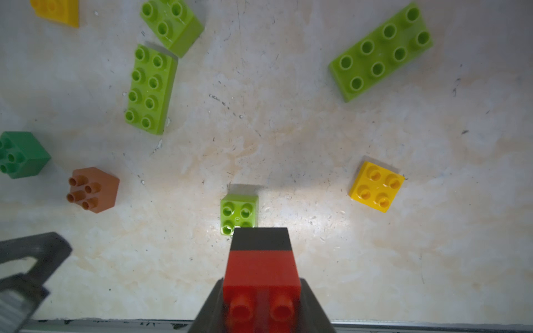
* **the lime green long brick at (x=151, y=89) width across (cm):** 3.5
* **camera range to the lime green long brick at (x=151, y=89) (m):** 0.160
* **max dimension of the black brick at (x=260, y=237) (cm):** 2.9
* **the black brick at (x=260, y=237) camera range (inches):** 3.8
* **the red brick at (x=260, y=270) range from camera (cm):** 7.7
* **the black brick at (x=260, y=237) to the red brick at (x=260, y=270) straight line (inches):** 0.8
